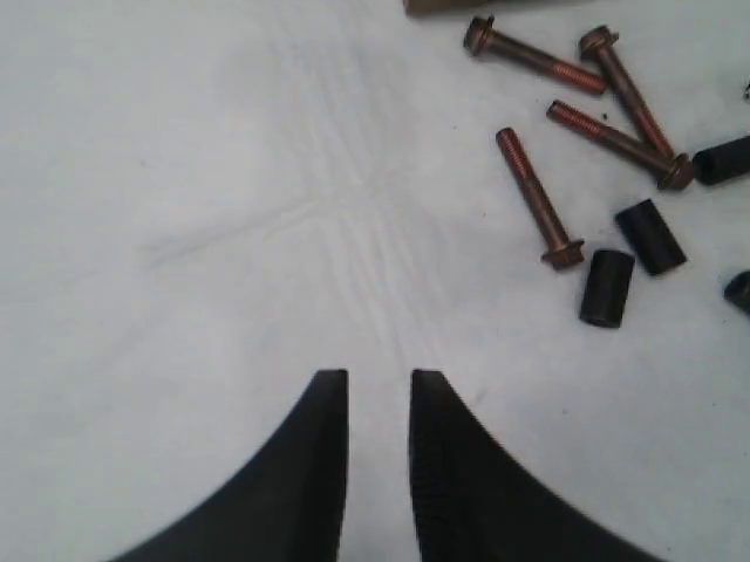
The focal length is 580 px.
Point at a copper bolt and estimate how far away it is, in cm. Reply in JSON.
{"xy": [675, 172], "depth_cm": 28.4}
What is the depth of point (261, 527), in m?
0.07
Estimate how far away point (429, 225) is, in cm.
27.7
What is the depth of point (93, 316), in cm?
25.7
